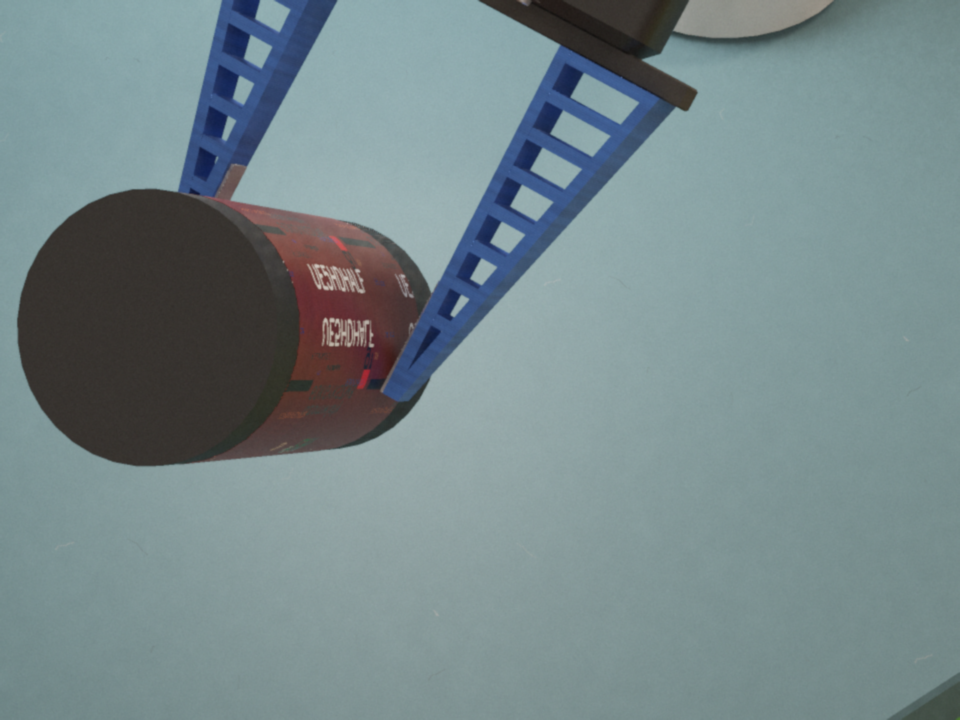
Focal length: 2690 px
I want to know how far the point at <522, 190> is from the camera. [cm] A rough figure will do. -> 108 centimetres
Judging from the image, how far is the bottle at pixel <215, 329> from the point at <337, 624> (cm)? A rough figure will do. -> 38 centimetres
Please tell me the depth of the bottle at pixel <215, 329> as seen from the camera. [cm] A rough figure will do. -> 58 centimetres
Tell me the distance from the camera to the point at <810, 8>. [cm] A rough figure will do. -> 114 centimetres
So how far away from us is the point at <730, 33> in this picture (cm)? A rough figure will do. -> 113 centimetres
Is the point at <337, 624> nearer than 40 centimetres to the camera or not? Reply YES or NO. -> NO
